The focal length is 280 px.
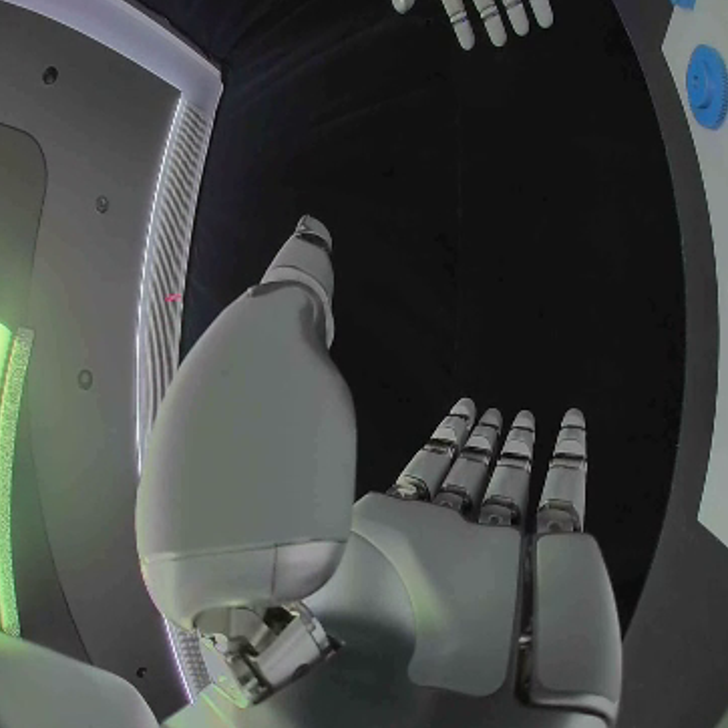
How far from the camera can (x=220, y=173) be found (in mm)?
1167

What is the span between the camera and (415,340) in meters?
0.679

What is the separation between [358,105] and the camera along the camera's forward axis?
2.506 ft

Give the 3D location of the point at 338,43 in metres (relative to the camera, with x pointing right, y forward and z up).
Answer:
(-0.121, 0.818, 1.052)

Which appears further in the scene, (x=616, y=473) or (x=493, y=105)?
(x=493, y=105)

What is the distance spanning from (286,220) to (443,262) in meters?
0.588

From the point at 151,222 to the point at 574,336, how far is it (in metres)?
1.732

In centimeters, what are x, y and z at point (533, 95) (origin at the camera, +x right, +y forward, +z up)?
(44.5, 49.3, 56.3)

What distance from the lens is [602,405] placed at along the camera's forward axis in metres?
0.457

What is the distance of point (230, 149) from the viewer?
3.723ft

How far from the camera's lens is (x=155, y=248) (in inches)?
43.89

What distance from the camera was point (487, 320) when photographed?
59.0cm

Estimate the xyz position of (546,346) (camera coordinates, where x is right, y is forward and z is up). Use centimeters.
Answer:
(40.1, 52.4, 2.5)

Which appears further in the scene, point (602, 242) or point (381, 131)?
point (381, 131)

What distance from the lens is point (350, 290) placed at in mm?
772

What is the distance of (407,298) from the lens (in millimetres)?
688

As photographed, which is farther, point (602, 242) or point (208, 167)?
point (208, 167)

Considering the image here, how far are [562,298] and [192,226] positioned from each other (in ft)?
5.347

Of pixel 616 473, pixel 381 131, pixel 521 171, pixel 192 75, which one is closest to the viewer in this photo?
pixel 616 473

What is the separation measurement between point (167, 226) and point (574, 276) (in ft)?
5.487

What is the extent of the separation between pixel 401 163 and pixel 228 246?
0.814 meters

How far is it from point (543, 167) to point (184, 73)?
1.814m

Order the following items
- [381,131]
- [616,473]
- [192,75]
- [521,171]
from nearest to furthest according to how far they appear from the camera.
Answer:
[616,473] < [521,171] < [381,131] < [192,75]
